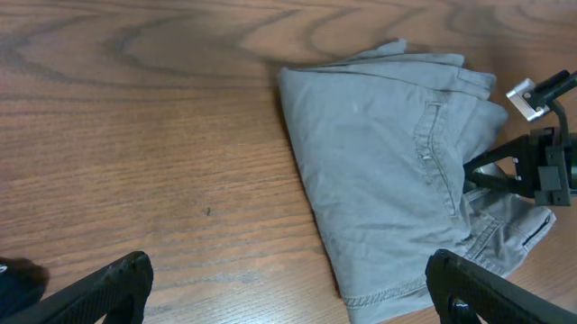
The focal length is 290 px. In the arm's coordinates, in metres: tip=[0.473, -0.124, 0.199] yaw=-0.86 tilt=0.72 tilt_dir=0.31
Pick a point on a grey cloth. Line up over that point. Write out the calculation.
Grey cloth: at (393, 118)
Where the gripper would land: (221, 235)
Gap right in the picture ≈ 0.181 m
Gap up in the picture ≈ 0.132 m
Picture right, in the arm's axes = (cos(yaw), sin(yaw)) = (cos(-0.86), sin(-0.86)) = (0.652, -0.758)
Picture up, in the arm's axes = (-sin(yaw), cos(yaw)) = (0.758, 0.652)
Move = gap right × picture right + gap up × picture up = 0.181 × (0.652, -0.758) + 0.132 × (0.758, 0.652) = (0.218, -0.051) m
New position = tip + move = (0.473, -0.124) + (0.218, -0.051) = (0.691, -0.175) m
Length of the move = √(0.218² + (-0.051)²) = 0.224 m
Lined up already (within 0.02 m)? 0.224 ≥ 0.02, so no
